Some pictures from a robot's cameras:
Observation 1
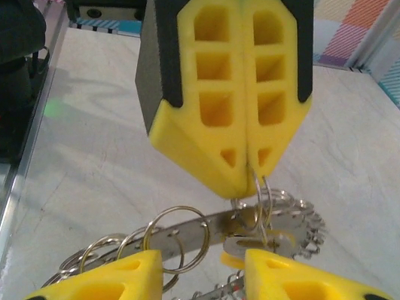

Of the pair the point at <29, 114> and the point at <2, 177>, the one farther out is the point at <29, 114>.
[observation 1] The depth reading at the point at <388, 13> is seventy-two centimetres.
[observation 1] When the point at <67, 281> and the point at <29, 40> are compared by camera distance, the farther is the point at <29, 40>.
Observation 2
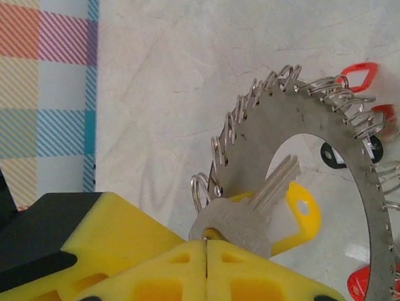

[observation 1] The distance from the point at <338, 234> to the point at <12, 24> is forty-five centimetres.
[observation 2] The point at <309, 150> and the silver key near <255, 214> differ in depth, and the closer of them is the silver key near <255, 214>.
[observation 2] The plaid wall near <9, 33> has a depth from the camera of fifty-six centimetres.
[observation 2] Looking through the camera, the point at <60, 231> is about ten centimetres away.
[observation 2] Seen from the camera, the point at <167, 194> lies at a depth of forty-three centimetres.
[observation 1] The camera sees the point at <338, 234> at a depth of thirty-eight centimetres.
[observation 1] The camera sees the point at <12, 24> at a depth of twenty-nine centimetres.
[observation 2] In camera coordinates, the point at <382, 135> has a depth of twenty-two centimetres.
